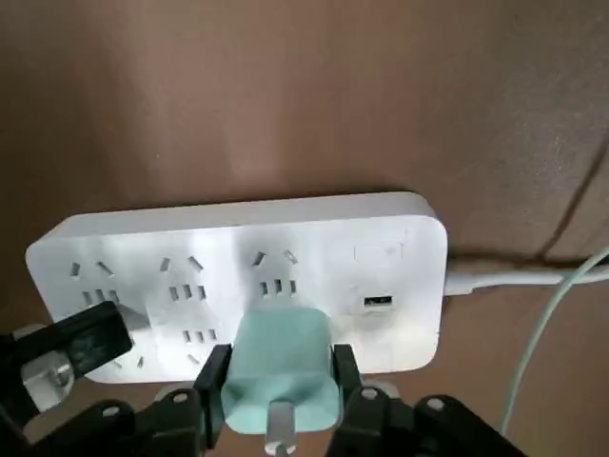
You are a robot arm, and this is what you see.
<question>I want to know how far the phone charger located at 281,375 is from the power strip located at 400,251. A rough figure will do. Don't use digits.</question>
<answer>seven centimetres</answer>
<question>How much greater is the camera distance to the power strip located at 400,251 than to the phone charger located at 281,375? A rough figure will do. Don't use digits.</question>
<answer>three centimetres</answer>
<question>Measure how far the USB port located at 379,301 and pixel 570,440 are from each other. A rough figure will do. Don't use digits.</question>
<answer>twenty-one centimetres</answer>
<question>what is distance of pixel 408,89 to the camera
A rough figure will do. Don't use digits.</question>
<answer>fifteen centimetres</answer>
<question>Between pixel 297,79 and pixel 570,440, which is further from where the shot was taken?</question>
<answer>pixel 570,440</answer>
<question>So how far away from us is pixel 144,163 in this picture? A rough figure will do. Don't use digits.</question>
<answer>seventeen centimetres</answer>
